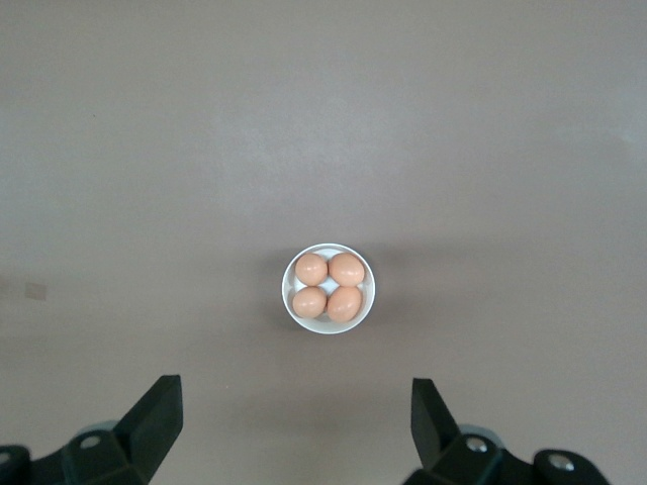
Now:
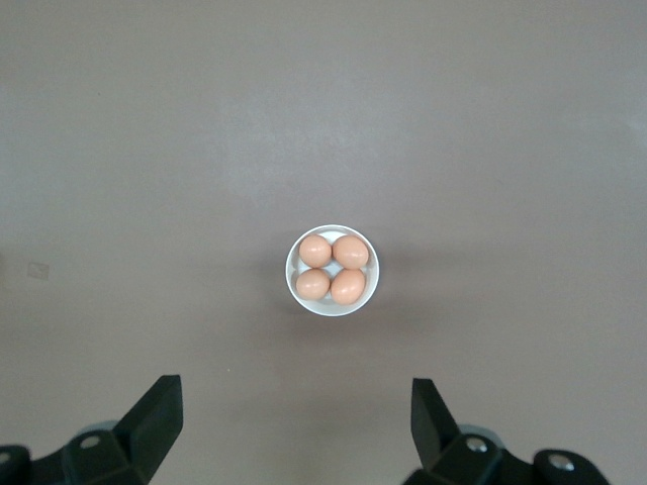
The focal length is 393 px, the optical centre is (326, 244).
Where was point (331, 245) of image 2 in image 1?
[326, 262]
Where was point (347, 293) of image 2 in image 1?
[343, 310]
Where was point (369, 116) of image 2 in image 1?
[363, 134]
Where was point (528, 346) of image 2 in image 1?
[525, 359]
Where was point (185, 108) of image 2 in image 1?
[180, 128]
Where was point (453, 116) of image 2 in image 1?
[447, 132]
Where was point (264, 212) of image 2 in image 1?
[260, 230]
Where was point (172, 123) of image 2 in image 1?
[167, 143]
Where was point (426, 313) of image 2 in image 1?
[422, 328]
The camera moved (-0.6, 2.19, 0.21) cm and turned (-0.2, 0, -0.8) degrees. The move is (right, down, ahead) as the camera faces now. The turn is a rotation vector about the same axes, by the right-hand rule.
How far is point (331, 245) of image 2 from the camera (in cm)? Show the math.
Same point in image 1: (326, 262)
Lens distortion: small
Corrected for the turn = (326, 262) rotated by (0.2, 0, 0.8) degrees = (326, 261)
Shift in y = 261 - 245 = 16 px
Pixels from centre = 261 - 244 = 17 px
Depth = (focal length · move down - pixels from centre · move ahead) / shift = (393 · 2.19 - 17 · 0.21) / 16 = (860.67 - 3.57) / 16 = 857.1 / 16 = 53.6 cm
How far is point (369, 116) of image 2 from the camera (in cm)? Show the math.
Same point in image 1: (363, 134)
Lens distortion: small
Corrected for the turn = (363, 134) rotated by (0.2, 0, 0.8) degrees = (365, 133)
Shift in y = 133 - 116 = 17 px
Pixels from centre = 133 - 244 = -111 px
Depth = (focal length · move down - pixels from centre · move ahead) / shift = (393 · 2.19 - (-111) · 0.21) / 17 = (860.67 - (-23.31)) / 17 = 883.98 / 17 = 52.0 cm
